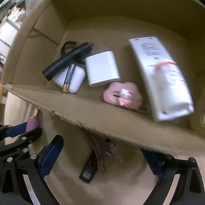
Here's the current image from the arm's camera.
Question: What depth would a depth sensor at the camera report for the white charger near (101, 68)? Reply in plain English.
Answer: I'd say 11 centimeters.

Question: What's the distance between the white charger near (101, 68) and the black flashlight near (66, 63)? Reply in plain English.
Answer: That's roughly 5 centimeters.

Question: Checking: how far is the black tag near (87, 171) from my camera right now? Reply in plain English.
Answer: Its depth is about 11 centimeters.

